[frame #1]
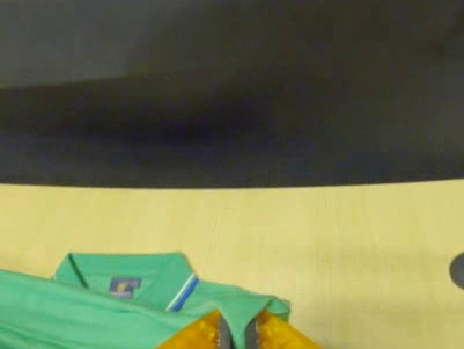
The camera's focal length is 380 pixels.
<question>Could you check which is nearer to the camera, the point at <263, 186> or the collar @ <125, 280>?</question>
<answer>collar @ <125, 280></answer>
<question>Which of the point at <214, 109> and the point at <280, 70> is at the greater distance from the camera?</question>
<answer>point at <214, 109></answer>
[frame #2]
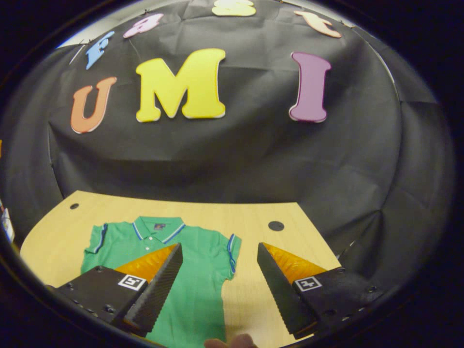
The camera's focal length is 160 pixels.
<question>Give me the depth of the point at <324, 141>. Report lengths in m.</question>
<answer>0.495</answer>
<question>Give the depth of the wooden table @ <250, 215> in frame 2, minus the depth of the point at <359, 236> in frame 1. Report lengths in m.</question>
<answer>0.132</answer>
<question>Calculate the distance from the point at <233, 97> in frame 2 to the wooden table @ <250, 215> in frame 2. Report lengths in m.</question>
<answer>0.453</answer>
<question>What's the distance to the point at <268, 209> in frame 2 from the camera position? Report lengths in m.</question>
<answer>0.563</answer>
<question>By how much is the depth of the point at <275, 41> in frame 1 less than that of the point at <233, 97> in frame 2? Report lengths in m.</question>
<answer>0.112</answer>
